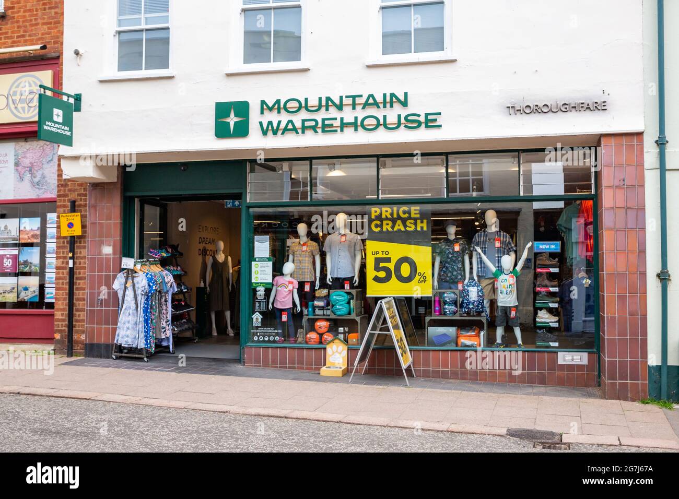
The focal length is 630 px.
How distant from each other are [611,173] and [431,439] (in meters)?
4.49

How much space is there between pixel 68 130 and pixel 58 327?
135 inches

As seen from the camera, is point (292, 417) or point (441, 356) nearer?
point (292, 417)

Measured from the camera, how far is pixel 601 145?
27.9 ft

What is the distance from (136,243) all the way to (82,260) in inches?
36.7

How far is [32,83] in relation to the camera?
11.2 metres

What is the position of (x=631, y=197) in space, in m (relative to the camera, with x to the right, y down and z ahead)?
(3.86, -0.69, 8.34)

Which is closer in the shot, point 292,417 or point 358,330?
point 292,417

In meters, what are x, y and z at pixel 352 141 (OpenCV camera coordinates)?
(0.20, -1.58, 9.23)

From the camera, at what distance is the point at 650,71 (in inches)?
332

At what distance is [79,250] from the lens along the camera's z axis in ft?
35.7

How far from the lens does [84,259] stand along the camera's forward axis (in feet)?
35.6

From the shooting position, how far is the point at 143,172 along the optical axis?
10664mm

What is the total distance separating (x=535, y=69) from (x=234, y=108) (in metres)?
4.41

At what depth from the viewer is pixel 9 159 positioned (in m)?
11.7

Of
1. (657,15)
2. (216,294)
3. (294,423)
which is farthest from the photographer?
(216,294)

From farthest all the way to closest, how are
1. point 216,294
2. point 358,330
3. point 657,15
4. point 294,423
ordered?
point 216,294
point 358,330
point 657,15
point 294,423

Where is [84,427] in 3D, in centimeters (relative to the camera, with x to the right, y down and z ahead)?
(-269, 188, 665)

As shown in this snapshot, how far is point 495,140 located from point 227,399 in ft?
16.7

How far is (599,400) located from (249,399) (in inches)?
178

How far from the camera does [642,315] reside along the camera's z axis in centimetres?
822

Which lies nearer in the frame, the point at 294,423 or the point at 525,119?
the point at 294,423

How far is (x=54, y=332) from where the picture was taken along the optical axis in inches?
435
